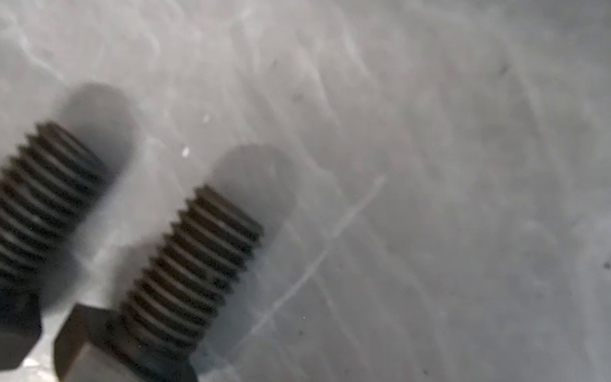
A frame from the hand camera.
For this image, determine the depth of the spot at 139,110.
3.2 in

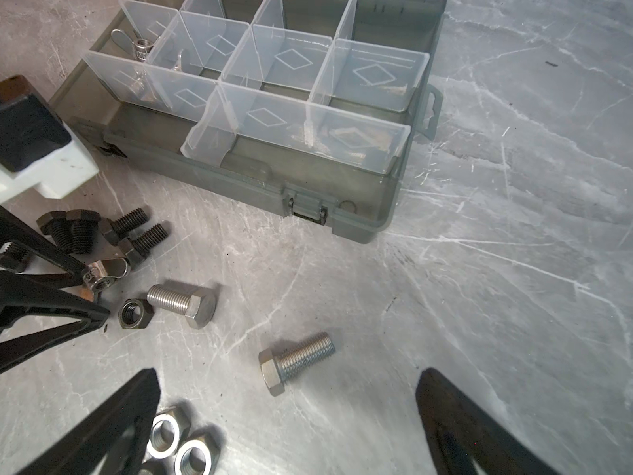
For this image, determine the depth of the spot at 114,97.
10.0 in

